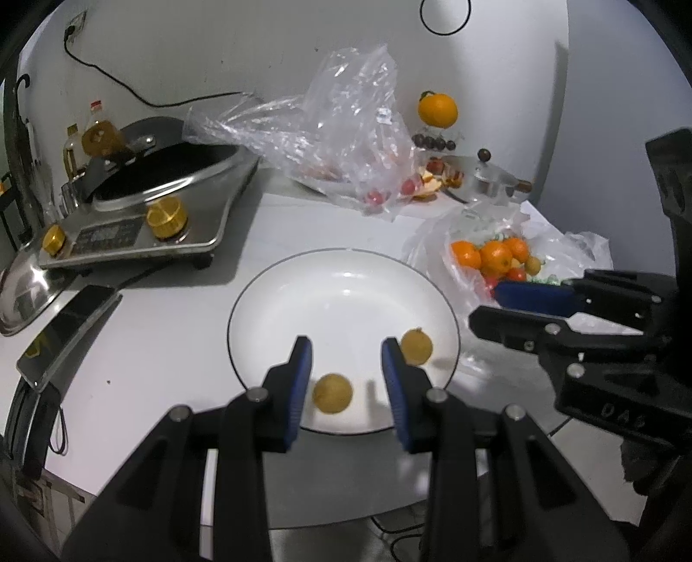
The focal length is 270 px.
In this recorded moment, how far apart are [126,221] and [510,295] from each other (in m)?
0.362

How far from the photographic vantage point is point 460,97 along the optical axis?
1.856 feet

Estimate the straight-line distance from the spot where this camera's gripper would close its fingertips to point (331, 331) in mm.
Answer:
86

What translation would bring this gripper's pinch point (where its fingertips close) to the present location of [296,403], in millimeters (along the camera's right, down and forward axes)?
(-16, 8, -47)

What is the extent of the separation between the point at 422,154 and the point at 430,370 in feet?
1.614

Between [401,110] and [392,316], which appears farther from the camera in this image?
[401,110]

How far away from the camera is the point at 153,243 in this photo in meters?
0.204

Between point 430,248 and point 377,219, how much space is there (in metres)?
0.146

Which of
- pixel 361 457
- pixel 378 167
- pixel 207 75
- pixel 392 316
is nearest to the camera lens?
pixel 361 457

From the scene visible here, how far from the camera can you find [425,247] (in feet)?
0.856

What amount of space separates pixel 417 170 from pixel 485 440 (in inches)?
17.21

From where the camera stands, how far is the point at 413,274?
23.9 cm

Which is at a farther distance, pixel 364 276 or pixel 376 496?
pixel 364 276

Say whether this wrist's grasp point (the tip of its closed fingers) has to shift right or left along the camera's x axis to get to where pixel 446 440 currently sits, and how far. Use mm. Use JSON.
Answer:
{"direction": "right", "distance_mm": 28}

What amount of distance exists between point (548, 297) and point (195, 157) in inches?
17.07

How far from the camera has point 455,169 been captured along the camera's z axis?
0.434 metres

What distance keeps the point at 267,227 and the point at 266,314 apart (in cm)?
17.4

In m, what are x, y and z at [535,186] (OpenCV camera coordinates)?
(0.757, -0.366, 0.799)

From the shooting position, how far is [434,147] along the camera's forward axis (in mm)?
554

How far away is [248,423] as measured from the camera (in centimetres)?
6.3

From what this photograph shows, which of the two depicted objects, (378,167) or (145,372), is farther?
(378,167)

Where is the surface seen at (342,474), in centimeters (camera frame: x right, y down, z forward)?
(-0.1, 12.2, 13.3)

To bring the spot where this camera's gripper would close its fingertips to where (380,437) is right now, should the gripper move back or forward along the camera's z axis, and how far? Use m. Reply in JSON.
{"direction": "forward", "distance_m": 0.023}

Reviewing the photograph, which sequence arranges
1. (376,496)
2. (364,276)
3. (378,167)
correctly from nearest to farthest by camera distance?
(376,496) < (364,276) < (378,167)

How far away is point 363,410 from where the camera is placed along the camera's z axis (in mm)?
159

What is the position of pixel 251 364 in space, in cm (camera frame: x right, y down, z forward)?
(-6.5, 6.0, 17.2)

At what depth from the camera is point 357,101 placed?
1.048 ft
